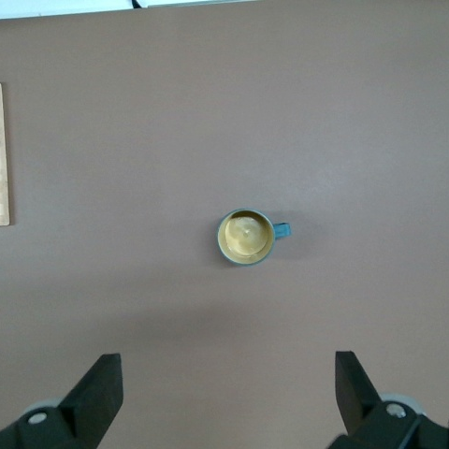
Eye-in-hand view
[request] Fingertips: closer than 100cm to the cup?
[reply] Yes
